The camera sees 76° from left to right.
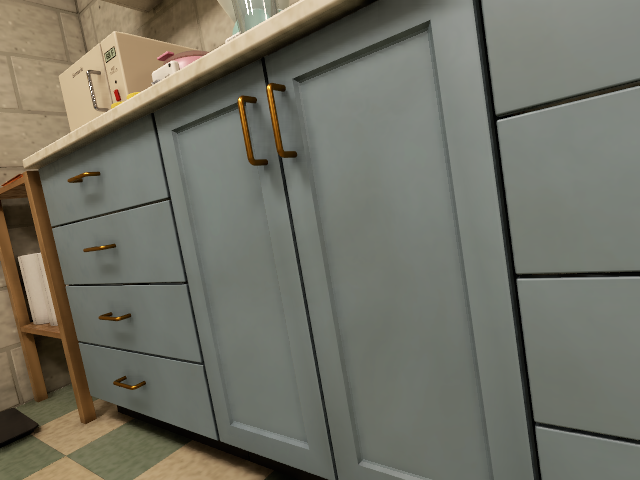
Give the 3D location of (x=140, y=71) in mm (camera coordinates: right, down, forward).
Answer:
(-478, -448, 1086)

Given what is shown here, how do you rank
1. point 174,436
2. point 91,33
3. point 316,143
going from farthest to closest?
point 91,33, point 174,436, point 316,143

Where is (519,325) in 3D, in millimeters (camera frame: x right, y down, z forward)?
(240, 103, 491)

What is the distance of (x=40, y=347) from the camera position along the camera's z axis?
1.621m

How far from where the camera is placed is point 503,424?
19.96 inches

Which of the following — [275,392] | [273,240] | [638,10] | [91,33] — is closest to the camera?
[638,10]

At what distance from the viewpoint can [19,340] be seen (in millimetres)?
1569

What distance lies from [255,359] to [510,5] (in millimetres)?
674

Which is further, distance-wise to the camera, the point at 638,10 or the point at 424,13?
the point at 424,13

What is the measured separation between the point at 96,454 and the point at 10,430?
16.58 inches

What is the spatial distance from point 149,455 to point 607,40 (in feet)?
4.036

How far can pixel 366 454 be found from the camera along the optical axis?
657 millimetres

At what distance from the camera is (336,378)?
658 mm

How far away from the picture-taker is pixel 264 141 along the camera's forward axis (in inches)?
26.02

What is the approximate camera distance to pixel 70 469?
1.054 metres

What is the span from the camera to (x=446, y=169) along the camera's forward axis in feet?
1.641

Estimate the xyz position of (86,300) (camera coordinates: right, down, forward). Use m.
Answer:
(-0.673, 0.174, 1.177)

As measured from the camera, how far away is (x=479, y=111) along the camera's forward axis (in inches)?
18.11

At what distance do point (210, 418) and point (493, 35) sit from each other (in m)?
0.877

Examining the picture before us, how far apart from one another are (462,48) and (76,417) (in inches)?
61.15

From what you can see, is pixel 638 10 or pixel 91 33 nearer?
pixel 638 10

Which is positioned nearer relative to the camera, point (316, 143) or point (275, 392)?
point (316, 143)

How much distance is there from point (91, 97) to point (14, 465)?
1025mm
